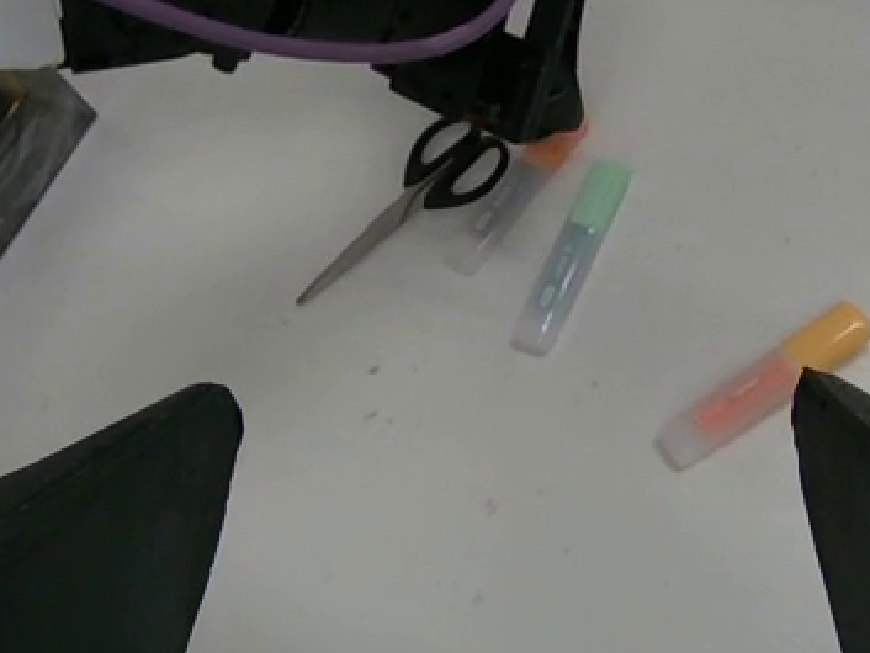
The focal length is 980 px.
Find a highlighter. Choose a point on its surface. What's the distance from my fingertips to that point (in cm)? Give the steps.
Where the fingertips would meet: at (512, 399), depth ≈ 14.9 cm
Highlighter: at (829, 341), depth ≈ 48.2 cm
Forward = object depth − fingertip depth = 48.2 − 14.9 = 33.3 cm
Right of the fingertips ≈ 14.5 cm
Down from the fingertips ≈ 1.5 cm
Straight-line distance = √(forward² + right² + down²) = √(33.3² + 14.5² + 1.5²) = 36.4 cm
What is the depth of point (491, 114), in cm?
47.9
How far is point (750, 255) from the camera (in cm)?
52.9
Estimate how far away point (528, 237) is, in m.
0.568
